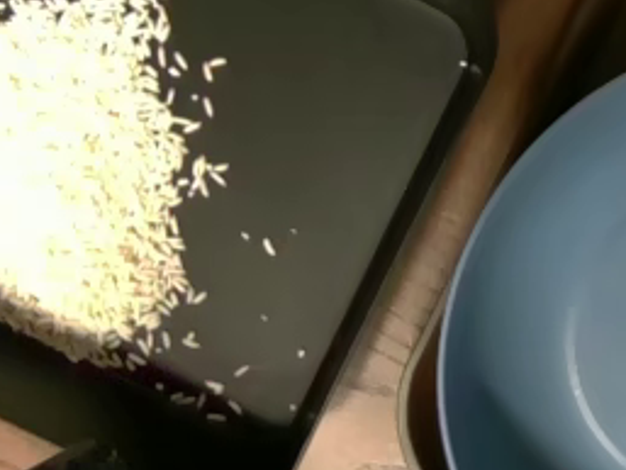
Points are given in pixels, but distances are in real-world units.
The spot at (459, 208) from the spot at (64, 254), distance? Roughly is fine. about 0.14 m
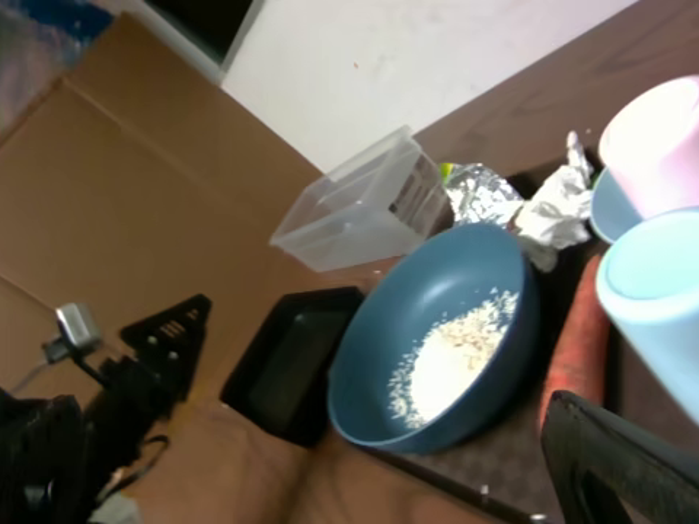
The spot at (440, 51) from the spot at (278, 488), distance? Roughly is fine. about 0.63 m
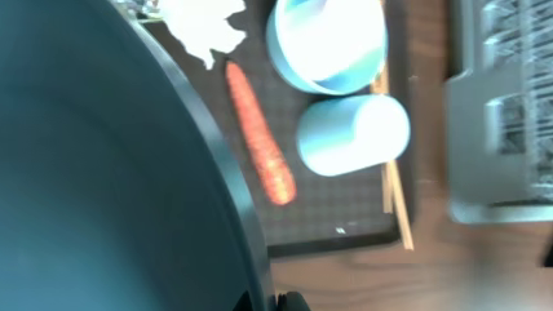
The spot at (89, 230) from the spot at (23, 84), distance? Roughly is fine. about 0.05 m
